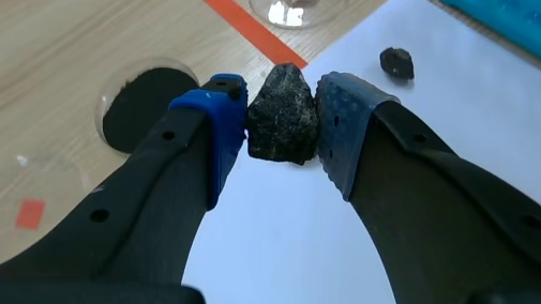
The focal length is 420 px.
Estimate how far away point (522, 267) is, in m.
0.063
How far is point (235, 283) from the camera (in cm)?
26.4
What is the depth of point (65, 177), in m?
0.317
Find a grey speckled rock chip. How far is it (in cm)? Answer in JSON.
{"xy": [281, 115], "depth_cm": 13.1}
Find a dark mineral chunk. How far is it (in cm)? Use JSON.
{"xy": [395, 59], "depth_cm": 31.2}
